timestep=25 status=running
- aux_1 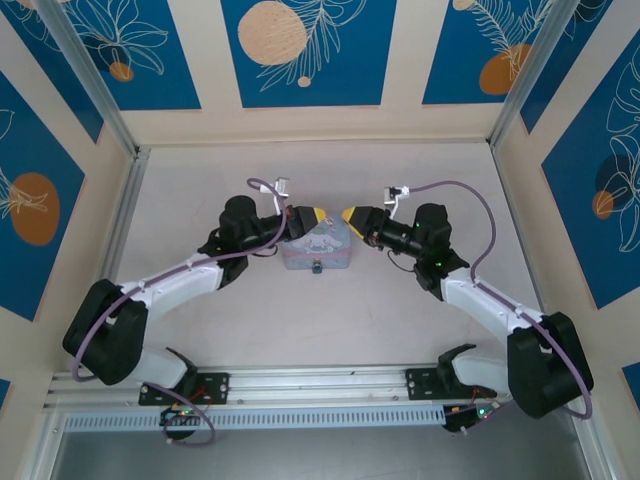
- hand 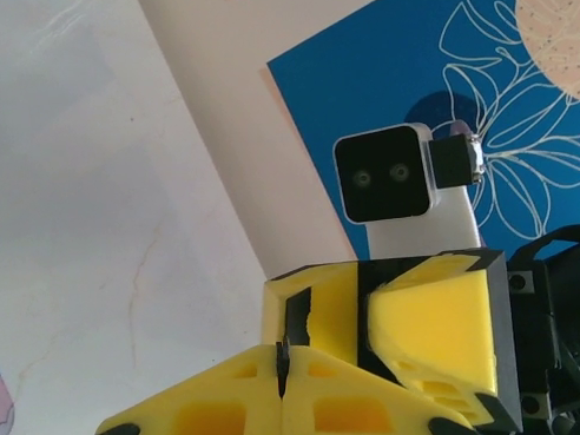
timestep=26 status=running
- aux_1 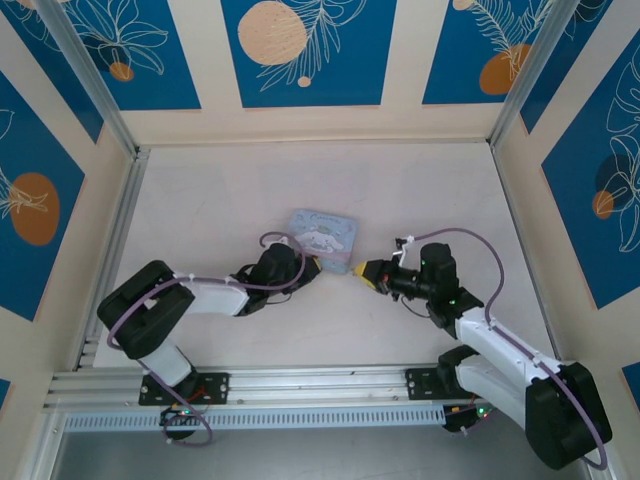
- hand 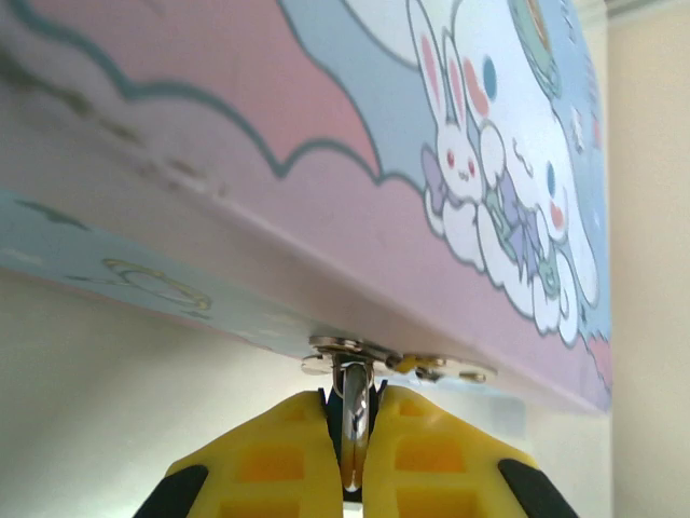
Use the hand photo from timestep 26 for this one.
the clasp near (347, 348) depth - 8.0 centimeters
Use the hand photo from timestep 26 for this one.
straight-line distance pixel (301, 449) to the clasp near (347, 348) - 1.9 centimeters
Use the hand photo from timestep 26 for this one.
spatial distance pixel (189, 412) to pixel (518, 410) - 25.1 centimeters
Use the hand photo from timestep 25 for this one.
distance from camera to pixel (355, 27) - 65.3 centimeters
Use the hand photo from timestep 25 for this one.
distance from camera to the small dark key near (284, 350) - 8.8 centimeters
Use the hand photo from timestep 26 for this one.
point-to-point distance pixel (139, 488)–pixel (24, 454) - 2.8 centimeters
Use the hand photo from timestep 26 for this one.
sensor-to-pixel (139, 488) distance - 10.3 centimeters
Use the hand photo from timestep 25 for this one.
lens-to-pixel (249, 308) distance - 61.1 centimeters
